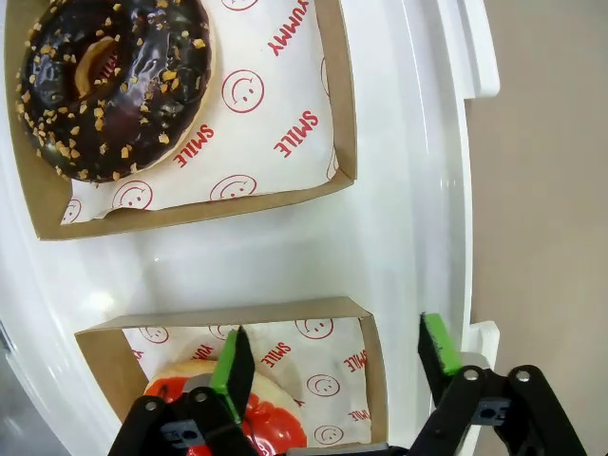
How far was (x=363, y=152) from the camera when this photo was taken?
0.446 ft

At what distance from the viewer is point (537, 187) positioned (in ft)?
0.469

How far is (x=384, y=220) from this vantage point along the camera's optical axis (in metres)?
0.144

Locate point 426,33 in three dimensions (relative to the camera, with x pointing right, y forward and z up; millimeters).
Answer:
(48, 115, 79)

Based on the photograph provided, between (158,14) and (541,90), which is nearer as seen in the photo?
(158,14)

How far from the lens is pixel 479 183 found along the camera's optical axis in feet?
0.473

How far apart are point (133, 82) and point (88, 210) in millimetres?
62

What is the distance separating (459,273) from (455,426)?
0.254 ft

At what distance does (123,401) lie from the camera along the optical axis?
15.5 cm

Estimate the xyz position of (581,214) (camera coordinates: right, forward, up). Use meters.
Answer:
(0.153, 0.145, 0.010)

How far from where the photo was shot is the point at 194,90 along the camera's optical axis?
108 millimetres

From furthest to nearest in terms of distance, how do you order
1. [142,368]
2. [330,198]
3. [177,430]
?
[142,368], [330,198], [177,430]

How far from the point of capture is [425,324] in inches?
5.27

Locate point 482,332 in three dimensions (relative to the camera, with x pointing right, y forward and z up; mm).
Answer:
(81, 138, -45)

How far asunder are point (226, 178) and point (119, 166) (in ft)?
0.133

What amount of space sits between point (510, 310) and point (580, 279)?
5.4 cm

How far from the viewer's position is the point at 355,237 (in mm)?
147

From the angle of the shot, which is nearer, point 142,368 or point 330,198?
point 330,198

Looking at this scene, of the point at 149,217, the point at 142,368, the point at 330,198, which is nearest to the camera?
the point at 149,217

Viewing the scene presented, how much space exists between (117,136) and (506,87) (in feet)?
0.535

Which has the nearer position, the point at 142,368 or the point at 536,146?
the point at 536,146

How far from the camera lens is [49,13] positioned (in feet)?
0.297

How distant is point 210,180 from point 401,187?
0.253 ft
